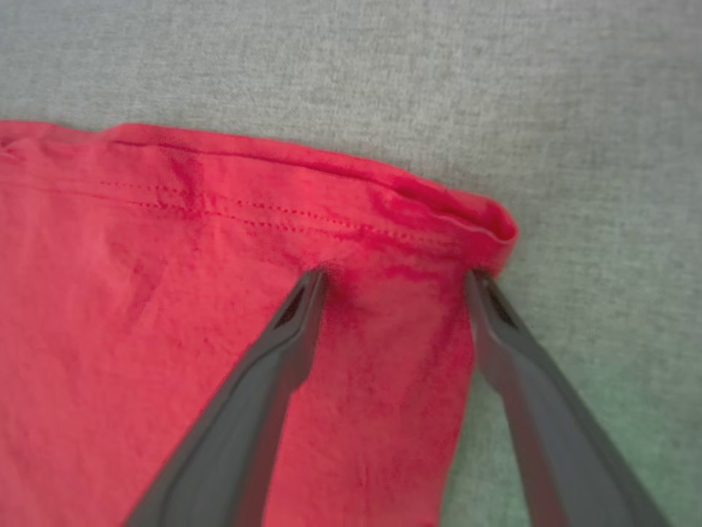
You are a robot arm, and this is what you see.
Prompt: What's the depth of the spot at pixel (448, 42) in this frame? Answer in centimeters. Digits only.
Response: 9.5

Prompt: What's the depth of the spot at pixel (288, 140) in this frame? Answer in centimeters. Digits only.
Response: 11.4

Prompt: What's the depth of the spot at pixel (608, 271) in this frame? Answer in centimeters. Digits only.
Response: 8.5

Prompt: What's the depth of the spot at pixel (172, 235) in this frame? Answer in centimeters. Digits only.
Response: 12.2

Prompt: What's the depth of the spot at pixel (324, 137) in this frame? Answer in centimeters. Digits only.
Response: 10.9

Prompt: What's the depth of the spot at pixel (244, 189) in this frame? Answer in centimeters. Digits only.
Response: 11.4

Prompt: What depth would a depth sensor at the camera report for the spot at pixel (42, 392)? Answer in centimeters. Digits only.
Response: 13.6

